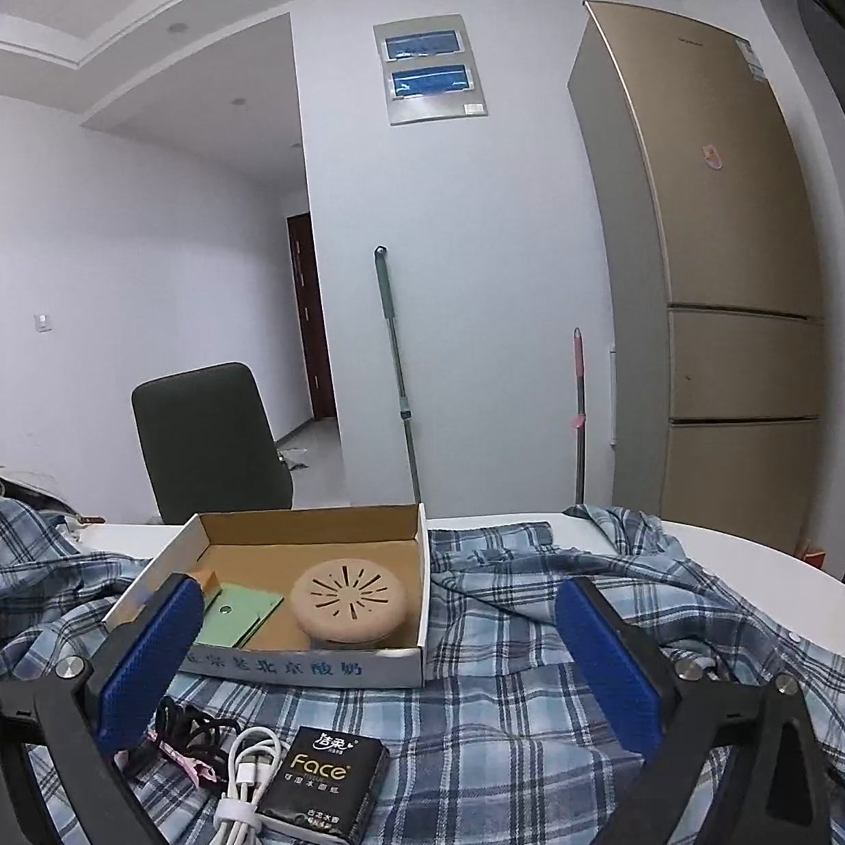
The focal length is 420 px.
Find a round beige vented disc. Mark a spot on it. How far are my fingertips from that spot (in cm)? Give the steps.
Where the fingertips would meet: at (378, 572), depth: about 12.9 cm
Round beige vented disc: at (351, 599), depth: about 27.3 cm
Ahead = object depth - fingertip depth = 27.3 - 12.9 = 14.4 cm
Right of the fingertips: about -1.8 cm
Down from the fingertips: about 6.0 cm
Distance = sqrt(ahead^2 + right^2 + down^2) = sqrt(14.4^2 + (-1.8)^2 + 6.0^2) = 15.7 cm
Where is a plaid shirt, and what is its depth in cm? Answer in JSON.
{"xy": [515, 718], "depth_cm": 20.1}
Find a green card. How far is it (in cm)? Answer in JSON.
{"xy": [234, 612], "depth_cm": 31.4}
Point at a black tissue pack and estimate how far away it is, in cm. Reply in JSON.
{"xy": [320, 787], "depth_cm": 15.3}
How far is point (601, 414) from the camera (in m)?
1.234
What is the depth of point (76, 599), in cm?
30.0
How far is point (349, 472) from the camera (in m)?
1.516
